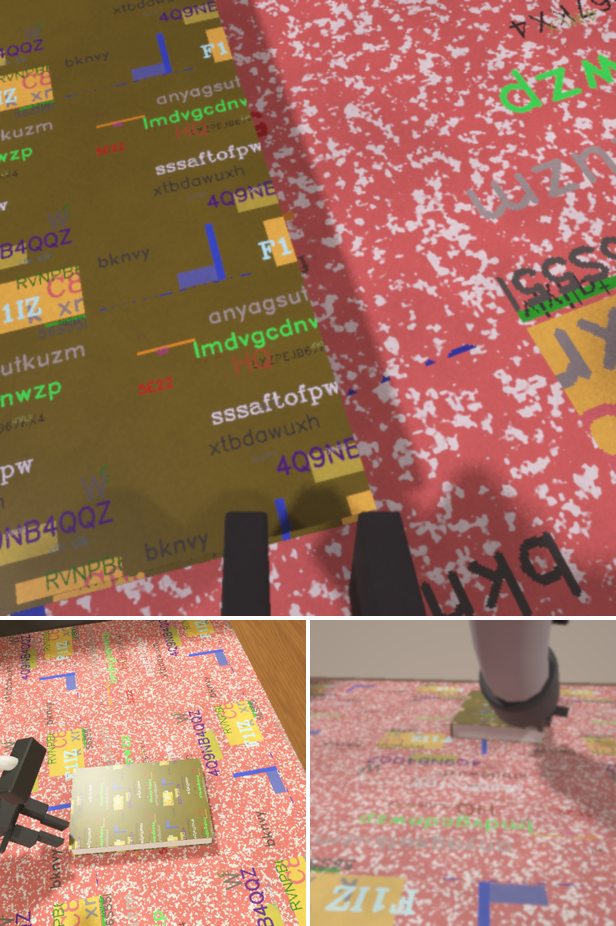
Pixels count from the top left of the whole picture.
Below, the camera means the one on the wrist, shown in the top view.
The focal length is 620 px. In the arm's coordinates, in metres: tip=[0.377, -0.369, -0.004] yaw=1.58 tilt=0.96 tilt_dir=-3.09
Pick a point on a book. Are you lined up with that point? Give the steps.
Book: pixel (28, 315)
Where the gripper would land if it went straight down: (304, 559)
Gap right in the image ~ -0.062 m
Gap up in the image ~ 0.050 m
Image right, in the arm's axes = (cos(yaw), sin(yaw)) = (cos(1.58), sin(1.58)) = (-0.009, 1.000)
Image up, in the arm's axes = (-sin(yaw), cos(yaw)) = (-1.000, -0.009)
Move = gap right * image right + gap up * image up = -0.062 * (-0.009, 1.000) + 0.050 * (-1.000, -0.009) = (-0.049, -0.062) m
Target = tip + move = (0.377, -0.369) + (-0.049, -0.062) = (0.328, -0.431) m
Distance to move = sqrt((-0.049)**2 + (-0.062)**2) = 0.079 m
Lined up (within 0.02 m)? 0.079 >= 0.02, so no
